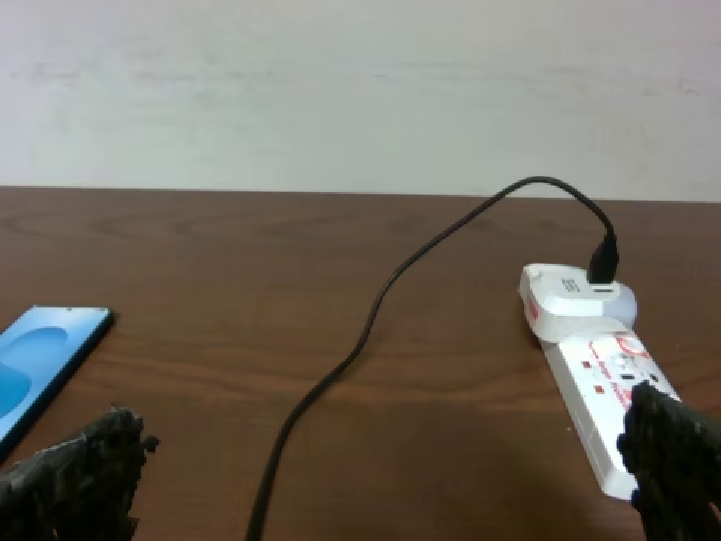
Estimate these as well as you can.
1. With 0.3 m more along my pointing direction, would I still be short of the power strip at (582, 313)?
No
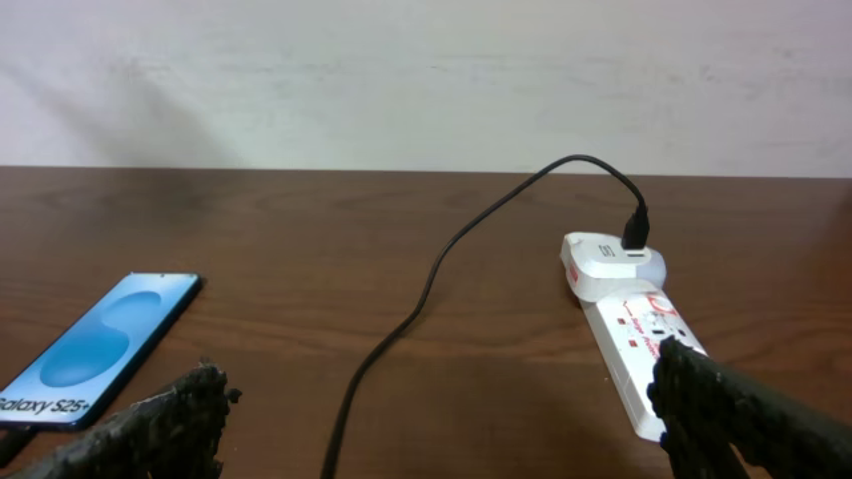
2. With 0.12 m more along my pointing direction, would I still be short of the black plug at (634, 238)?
Yes
